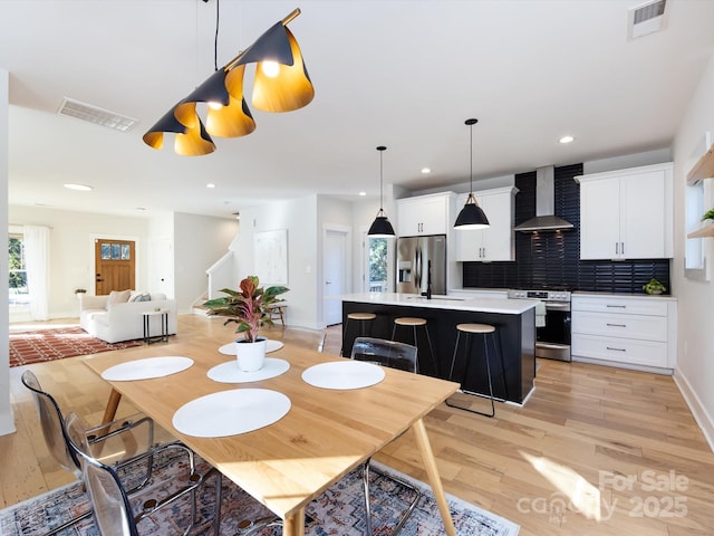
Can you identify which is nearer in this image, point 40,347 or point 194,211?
point 40,347

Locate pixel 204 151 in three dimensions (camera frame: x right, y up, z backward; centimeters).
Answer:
(-75, 58, -161)

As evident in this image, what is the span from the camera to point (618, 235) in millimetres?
4027

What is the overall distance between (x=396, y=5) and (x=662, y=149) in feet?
13.5

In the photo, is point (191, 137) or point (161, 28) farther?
point (161, 28)

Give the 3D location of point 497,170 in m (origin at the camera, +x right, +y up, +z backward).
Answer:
(2.08, 1.45, -4.84)

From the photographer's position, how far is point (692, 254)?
2910 millimetres

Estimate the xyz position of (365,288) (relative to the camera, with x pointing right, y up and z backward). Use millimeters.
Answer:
(186, -458, -7223)

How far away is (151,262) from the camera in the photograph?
9.35 meters

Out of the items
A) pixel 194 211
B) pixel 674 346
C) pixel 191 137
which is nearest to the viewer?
pixel 191 137

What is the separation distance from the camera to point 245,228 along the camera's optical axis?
8.04m

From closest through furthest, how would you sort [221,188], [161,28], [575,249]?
[161,28]
[575,249]
[221,188]

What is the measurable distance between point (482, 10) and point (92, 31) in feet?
7.52

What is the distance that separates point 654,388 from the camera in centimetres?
324

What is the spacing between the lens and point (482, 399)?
9.88ft

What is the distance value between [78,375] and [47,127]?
268 cm

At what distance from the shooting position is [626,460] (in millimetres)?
2043

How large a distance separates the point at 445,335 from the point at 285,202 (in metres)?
5.02

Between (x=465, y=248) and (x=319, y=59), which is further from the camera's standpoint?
(x=465, y=248)

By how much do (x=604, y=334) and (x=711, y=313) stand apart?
5.80 ft

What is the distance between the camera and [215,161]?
4402mm

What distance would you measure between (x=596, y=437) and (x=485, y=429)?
752mm

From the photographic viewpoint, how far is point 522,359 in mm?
2865
